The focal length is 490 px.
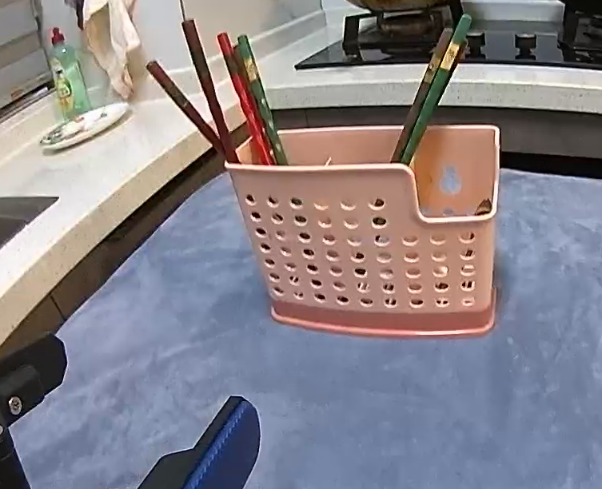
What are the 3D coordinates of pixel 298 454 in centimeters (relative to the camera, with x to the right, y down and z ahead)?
(-0.7, 13.6, 30.6)

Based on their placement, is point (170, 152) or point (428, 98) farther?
point (170, 152)

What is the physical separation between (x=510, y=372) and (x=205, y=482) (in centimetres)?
28.8

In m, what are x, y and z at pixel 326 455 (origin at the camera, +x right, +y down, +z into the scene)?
(0.011, 0.135, 0.300)

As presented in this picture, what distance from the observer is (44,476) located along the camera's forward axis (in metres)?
0.33

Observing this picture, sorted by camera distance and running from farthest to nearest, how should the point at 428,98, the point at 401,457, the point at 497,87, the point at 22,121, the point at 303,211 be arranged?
the point at 22,121 > the point at 497,87 > the point at 303,211 > the point at 428,98 > the point at 401,457

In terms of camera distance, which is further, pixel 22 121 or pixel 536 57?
pixel 22 121

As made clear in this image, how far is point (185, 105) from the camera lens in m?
0.32

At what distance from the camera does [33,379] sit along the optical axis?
0.13 m

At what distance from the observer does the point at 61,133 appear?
2.993ft

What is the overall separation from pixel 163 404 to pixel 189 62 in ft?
2.34

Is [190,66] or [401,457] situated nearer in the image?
[401,457]

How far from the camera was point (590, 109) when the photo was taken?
2.003 ft

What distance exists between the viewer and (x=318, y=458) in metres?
0.30

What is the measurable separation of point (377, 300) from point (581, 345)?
0.516 feet

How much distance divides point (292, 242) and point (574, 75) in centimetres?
56.8

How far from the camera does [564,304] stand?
0.35m

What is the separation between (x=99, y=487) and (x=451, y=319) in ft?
0.97

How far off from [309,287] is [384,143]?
0.397 ft

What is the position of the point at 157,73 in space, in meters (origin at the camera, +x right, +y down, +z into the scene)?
(-0.098, -0.109, 0.303)

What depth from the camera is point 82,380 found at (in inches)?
16.11

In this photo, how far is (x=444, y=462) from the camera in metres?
0.27

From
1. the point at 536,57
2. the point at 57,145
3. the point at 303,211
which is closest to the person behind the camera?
the point at 303,211
